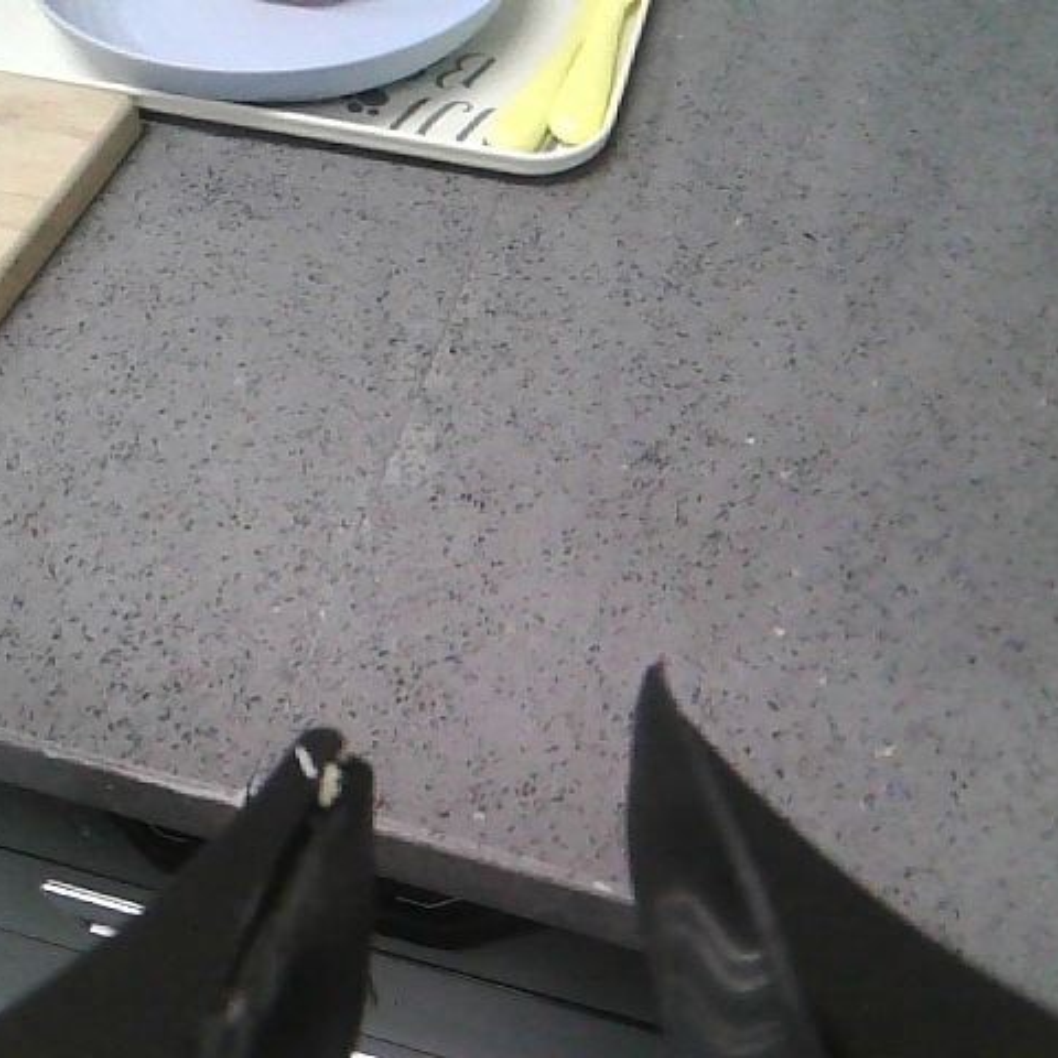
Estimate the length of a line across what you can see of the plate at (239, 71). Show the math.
Actual size ~ 15.4 cm
Edges: (82, 50), (452, 50)
Size in the image = 452 - 82 = 370 px
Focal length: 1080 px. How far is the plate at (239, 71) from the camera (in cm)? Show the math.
Distance = focal length * actual size / size in the image = 1080 * 15.4 / 370 = 45.0 cm
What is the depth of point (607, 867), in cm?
28.1
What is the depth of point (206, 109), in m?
0.454
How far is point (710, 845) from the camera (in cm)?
8.5
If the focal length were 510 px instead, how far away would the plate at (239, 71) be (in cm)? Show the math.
Distance = focal length * actual size / size in the image = 510 * 15.4 / 370 = 21.2 cm
